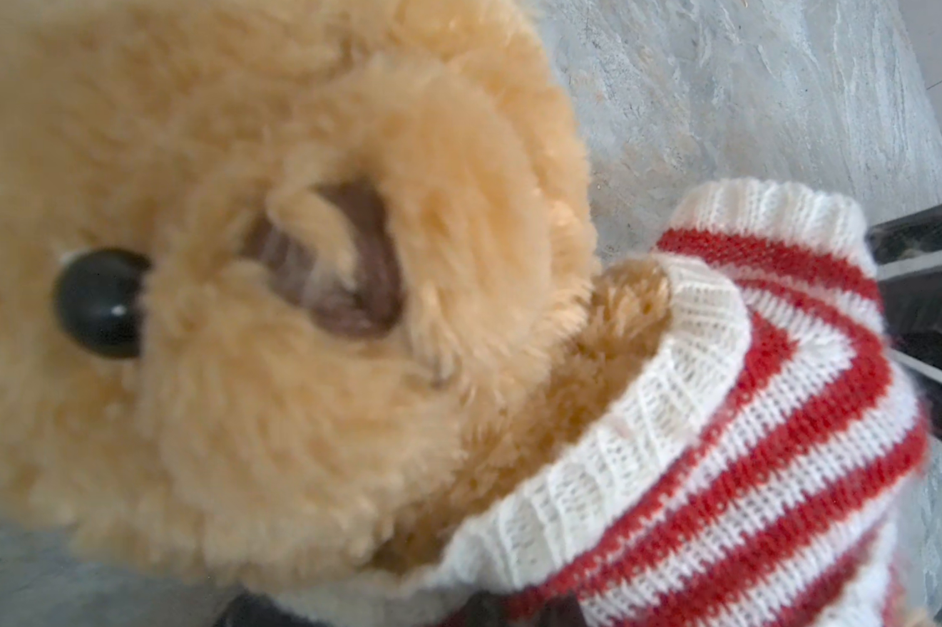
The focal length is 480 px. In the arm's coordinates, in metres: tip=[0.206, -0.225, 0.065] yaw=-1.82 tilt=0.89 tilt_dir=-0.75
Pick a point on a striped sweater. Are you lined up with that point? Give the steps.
Striped sweater: at (709, 519)
Spot straight below the gripper: (412, 564)
Offset right in the image: about 0.020 m
Offset up in the image: about 0.016 m
Image right, in the arm's axes = (cos(yaw), sin(yaw)) = (cos(-1.82), sin(-1.82)) = (-0.247, -0.969)
Image up, in the arm's axes = (-sin(yaw), cos(yaw)) = (0.969, -0.247)
Move = offset right * image right + offset up * image up = 0.020 * (-0.247, -0.969) + 0.016 * (0.969, -0.247) = (0.011, -0.023) m
Target = tip + move = (0.206, -0.225) + (0.011, -0.023) = (0.217, -0.248) m
Distance to move = sqrt(0.011^2 + (-0.023)^2) = 0.025 m
Lined up (within 0.02 m)? 0.025 >= 0.02, so no
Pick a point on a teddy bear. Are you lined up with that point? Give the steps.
Teddy bear: at (252, 325)
Spot straight below the gripper: (412, 564)
Offset right in the image: about -0.053 m
Offset up in the image: about 0.041 m
Image right, in the arm's axes = (cos(yaw), sin(yaw)) = (cos(-1.82), sin(-1.82)) = (-0.247, -0.969)
Image up, in the arm's axes = (-sin(yaw), cos(yaw)) = (0.969, -0.247)
Move = offset right * image right + offset up * image up = -0.053 * (-0.247, -0.969) + 0.041 * (0.969, -0.247) = (0.053, 0.041) m
Target = tip + move = (0.206, -0.225) + (0.053, 0.041) = (0.259, -0.184) m
Distance to move = sqrt(0.053^2 + 0.041^2) = 0.067 m
Lined up (within 0.02 m)? 0.067 >= 0.02, so no
